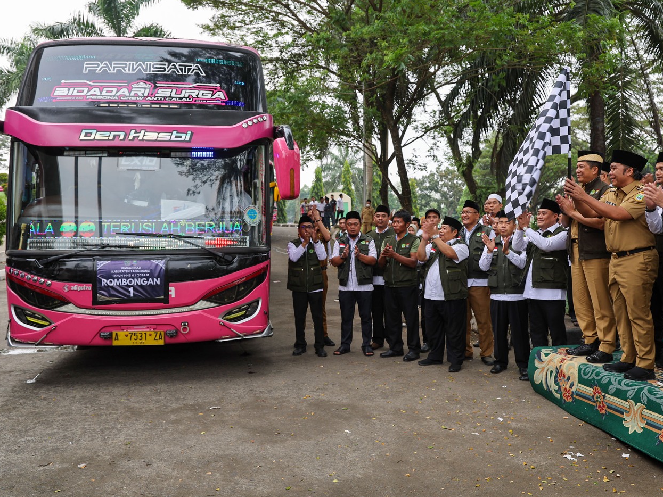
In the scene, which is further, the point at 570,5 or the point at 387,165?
the point at 387,165

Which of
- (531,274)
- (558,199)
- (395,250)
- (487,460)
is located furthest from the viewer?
(395,250)

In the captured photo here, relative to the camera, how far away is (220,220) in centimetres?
650

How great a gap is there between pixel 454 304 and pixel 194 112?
11.4 feet

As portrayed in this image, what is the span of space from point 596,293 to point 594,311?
0.17m

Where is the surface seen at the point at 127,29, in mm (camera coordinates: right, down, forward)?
(-6688, -7206, 20596)

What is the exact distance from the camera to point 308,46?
14.7 meters

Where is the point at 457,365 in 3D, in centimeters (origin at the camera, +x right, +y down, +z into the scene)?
(138, 128, 675)

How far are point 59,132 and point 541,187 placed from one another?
32464 mm

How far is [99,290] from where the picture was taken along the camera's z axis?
6.14 m

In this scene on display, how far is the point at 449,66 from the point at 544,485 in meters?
11.4

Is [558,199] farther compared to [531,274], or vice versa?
[531,274]

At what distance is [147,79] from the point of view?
6782mm

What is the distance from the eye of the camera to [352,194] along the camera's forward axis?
168 feet

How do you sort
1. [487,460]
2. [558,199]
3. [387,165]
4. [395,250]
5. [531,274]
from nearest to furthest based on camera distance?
[487,460] < [558,199] < [531,274] < [395,250] < [387,165]

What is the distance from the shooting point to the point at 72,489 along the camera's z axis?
13.1ft

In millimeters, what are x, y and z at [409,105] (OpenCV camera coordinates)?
(1874, -3421, 14682)

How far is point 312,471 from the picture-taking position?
4192 millimetres

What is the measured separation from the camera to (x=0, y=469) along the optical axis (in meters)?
4.32

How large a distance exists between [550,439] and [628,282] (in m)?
1.40

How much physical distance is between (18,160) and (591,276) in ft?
18.4

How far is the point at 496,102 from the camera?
47.4ft

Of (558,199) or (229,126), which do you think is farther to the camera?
(229,126)
